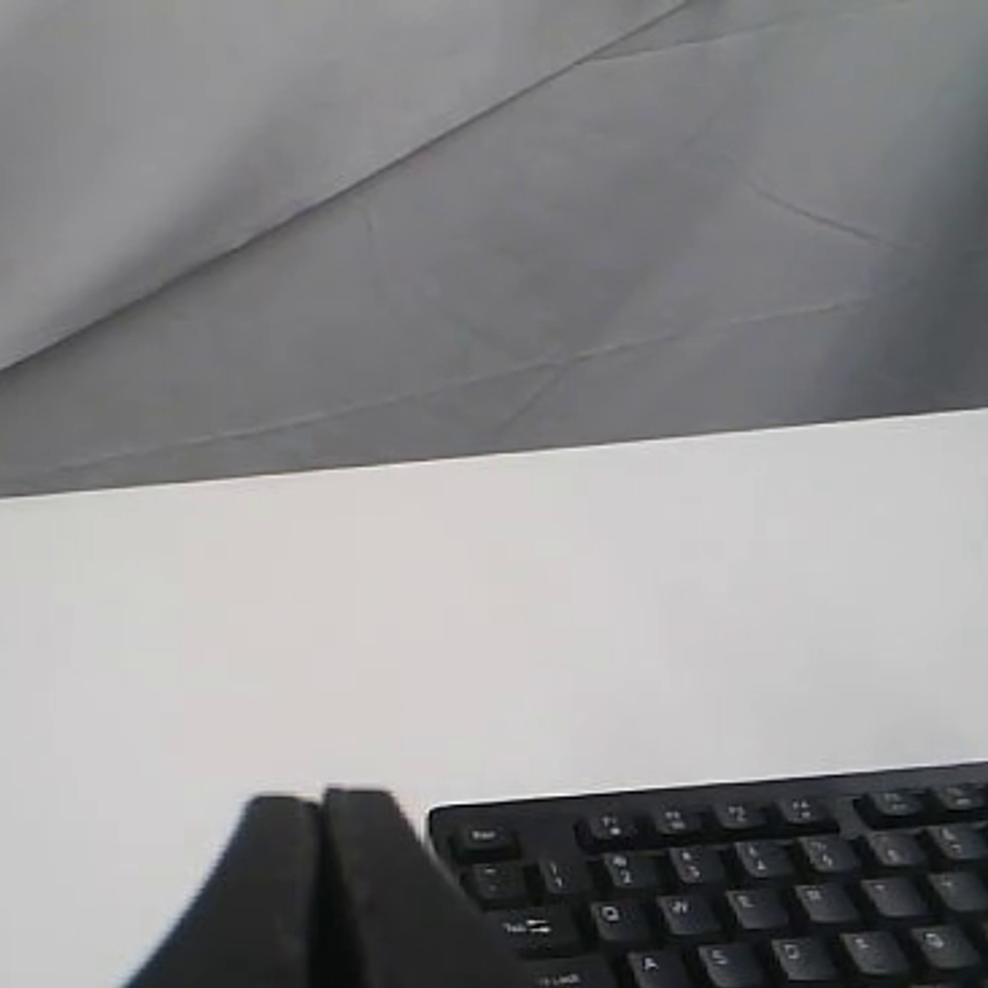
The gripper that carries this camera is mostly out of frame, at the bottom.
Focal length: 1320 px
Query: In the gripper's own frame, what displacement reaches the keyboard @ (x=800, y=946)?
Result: right 12.6 centimetres, down 13.7 centimetres and forward 19.2 centimetres
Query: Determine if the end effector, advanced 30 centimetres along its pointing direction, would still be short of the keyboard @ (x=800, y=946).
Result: nope
